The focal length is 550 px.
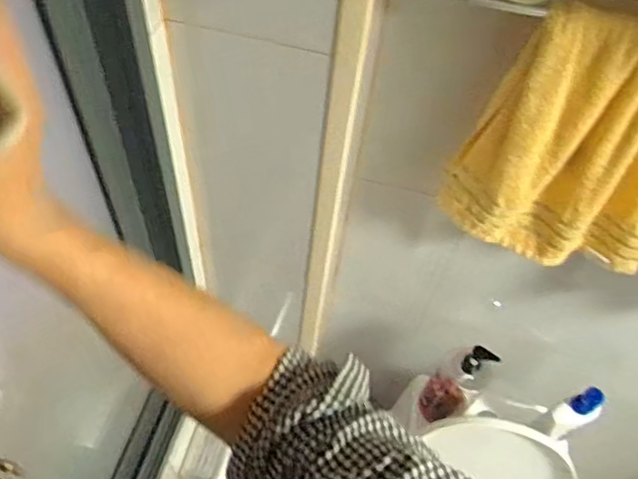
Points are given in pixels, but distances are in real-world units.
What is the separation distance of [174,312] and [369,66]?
581 mm

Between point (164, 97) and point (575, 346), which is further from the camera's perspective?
point (575, 346)

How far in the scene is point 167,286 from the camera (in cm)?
33.1

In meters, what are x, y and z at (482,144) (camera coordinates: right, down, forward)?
(0.203, -0.121, 0.687)

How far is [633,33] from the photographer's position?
1.708 feet

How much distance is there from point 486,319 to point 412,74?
88.5 centimetres

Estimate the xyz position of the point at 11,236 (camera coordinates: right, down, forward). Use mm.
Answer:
(-164, -2, 282)

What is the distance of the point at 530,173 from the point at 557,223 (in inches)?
4.11

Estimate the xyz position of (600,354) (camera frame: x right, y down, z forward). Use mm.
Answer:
(693, 278, 1429)

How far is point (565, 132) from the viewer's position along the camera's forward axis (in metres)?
0.628

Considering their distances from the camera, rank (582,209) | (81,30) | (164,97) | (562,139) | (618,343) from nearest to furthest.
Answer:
(81,30) → (164,97) → (562,139) → (582,209) → (618,343)

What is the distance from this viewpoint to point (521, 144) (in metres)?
0.646

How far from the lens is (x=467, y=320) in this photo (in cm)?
149.3

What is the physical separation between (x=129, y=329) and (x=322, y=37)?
1.054 ft

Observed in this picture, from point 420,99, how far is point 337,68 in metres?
0.318

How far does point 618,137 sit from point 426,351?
937 mm

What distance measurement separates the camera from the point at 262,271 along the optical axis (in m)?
1.230

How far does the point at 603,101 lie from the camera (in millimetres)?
591

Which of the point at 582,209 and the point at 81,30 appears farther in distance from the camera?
the point at 582,209

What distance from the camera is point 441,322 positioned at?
1.395 meters

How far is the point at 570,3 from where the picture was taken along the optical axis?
0.505 metres

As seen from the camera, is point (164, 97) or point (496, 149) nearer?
point (164, 97)

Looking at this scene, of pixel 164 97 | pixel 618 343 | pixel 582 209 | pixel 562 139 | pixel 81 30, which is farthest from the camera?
pixel 618 343
